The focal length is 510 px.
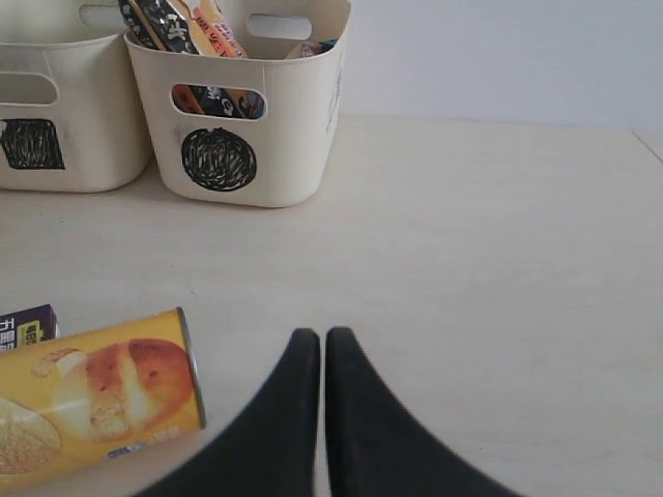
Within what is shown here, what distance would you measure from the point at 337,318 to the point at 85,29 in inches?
19.31

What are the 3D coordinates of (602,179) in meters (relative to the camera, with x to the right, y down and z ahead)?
(0.291, -0.050, 0.550)

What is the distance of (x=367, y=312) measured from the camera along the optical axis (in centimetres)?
37.7

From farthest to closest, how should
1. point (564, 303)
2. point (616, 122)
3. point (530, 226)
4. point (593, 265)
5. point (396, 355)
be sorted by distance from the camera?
point (616, 122) > point (530, 226) > point (593, 265) > point (564, 303) > point (396, 355)

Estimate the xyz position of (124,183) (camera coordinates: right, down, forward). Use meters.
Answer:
(-0.200, -0.042, 0.501)

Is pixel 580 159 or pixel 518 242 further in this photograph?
pixel 580 159

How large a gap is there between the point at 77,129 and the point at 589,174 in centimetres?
51.5

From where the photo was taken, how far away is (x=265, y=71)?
0.389 m

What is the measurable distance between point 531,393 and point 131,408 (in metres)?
0.236

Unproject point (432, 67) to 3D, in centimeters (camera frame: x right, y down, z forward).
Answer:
(12.4, -19.3, 62.3)

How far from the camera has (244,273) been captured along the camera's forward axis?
407 millimetres

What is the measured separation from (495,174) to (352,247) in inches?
8.27

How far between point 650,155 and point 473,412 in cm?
45.1

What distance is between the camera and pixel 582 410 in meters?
0.315

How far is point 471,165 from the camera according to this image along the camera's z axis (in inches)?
22.40

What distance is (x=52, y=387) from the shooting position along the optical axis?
241 mm

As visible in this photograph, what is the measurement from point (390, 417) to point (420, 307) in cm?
31.1

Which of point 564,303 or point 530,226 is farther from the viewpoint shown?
point 530,226

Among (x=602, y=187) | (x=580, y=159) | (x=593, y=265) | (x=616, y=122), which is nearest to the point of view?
(x=593, y=265)

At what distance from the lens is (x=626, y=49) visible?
1.941ft

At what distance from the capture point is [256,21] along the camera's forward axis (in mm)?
607

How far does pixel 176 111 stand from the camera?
426mm

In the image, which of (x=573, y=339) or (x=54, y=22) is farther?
(x=54, y=22)
